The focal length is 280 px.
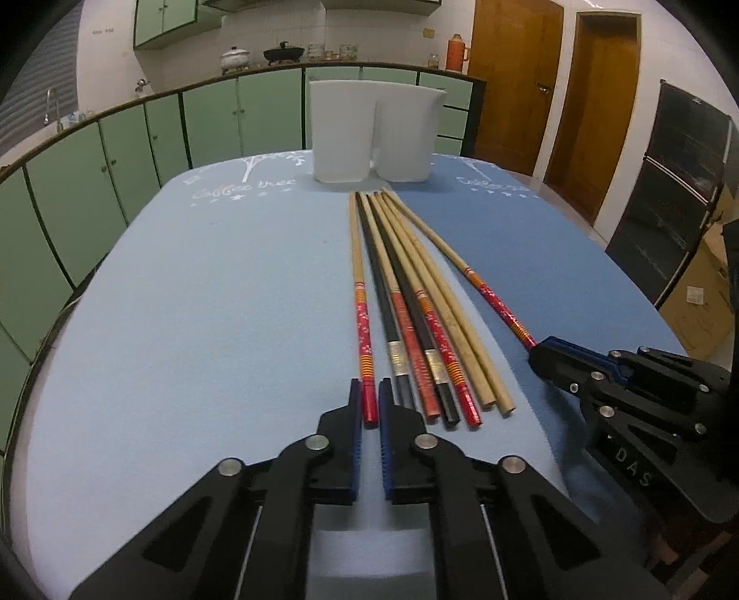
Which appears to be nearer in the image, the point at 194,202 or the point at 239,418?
the point at 239,418

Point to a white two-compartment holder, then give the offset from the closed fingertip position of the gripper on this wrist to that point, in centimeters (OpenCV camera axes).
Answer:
(372,132), offset (0.4, -23.4, 13.3)

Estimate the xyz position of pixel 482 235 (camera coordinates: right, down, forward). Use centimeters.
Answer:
(10.3, -7.1, 23.7)

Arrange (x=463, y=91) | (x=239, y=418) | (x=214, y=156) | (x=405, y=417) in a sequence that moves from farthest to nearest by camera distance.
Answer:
(x=214, y=156) > (x=463, y=91) > (x=239, y=418) > (x=405, y=417)

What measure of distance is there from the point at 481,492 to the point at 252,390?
10.7cm

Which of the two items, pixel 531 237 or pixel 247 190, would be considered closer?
pixel 531 237

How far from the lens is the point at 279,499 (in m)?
0.051

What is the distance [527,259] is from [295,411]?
22.0cm

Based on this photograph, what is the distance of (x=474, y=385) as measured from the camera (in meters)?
0.131

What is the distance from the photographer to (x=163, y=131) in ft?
3.915

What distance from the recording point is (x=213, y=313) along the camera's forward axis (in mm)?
155

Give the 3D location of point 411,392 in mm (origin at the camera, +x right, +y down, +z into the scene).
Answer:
(19, 36, 124)

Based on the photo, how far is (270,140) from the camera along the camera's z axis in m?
1.611

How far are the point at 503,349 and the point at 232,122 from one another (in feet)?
7.061

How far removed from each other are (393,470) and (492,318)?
0.128 m

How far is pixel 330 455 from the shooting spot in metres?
0.072

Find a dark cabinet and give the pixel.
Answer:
[684, 194]

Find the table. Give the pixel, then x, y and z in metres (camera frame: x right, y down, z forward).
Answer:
(208,300), at (-0.104, -0.009, 0.162)

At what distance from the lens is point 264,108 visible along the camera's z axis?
1.431 meters

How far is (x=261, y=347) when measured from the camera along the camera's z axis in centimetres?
14.1
